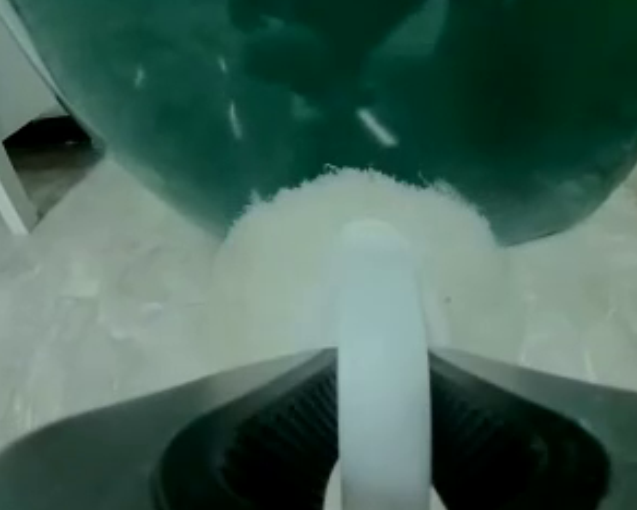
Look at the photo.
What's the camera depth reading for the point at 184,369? 411mm
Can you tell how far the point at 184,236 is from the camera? 587mm
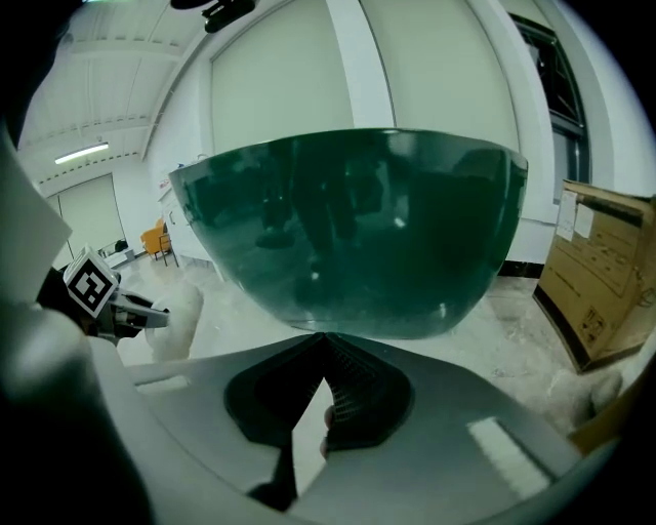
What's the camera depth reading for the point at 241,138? 1046mm
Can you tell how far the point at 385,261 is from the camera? 263mm
